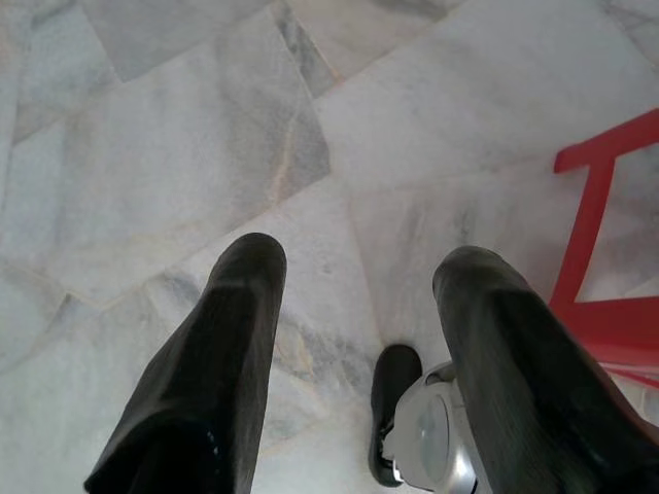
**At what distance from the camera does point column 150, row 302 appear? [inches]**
I'd say 26.0 inches.

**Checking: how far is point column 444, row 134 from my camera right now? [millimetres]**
Close to 675 millimetres.

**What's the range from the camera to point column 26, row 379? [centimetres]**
Depth: 65.5 centimetres.

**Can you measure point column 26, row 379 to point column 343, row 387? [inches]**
It comes to 19.6 inches.

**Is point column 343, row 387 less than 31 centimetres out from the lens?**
No.

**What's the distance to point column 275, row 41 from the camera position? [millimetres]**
Estimated at 715 millimetres.

